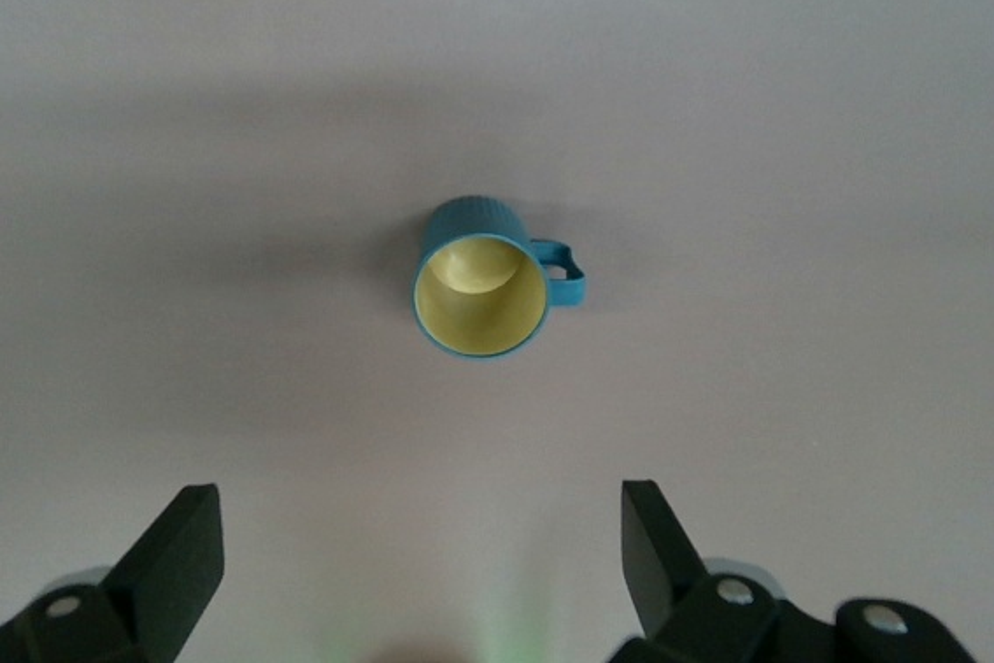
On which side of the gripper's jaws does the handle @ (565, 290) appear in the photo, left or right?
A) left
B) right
B) right
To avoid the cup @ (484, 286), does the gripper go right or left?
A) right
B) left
B) left
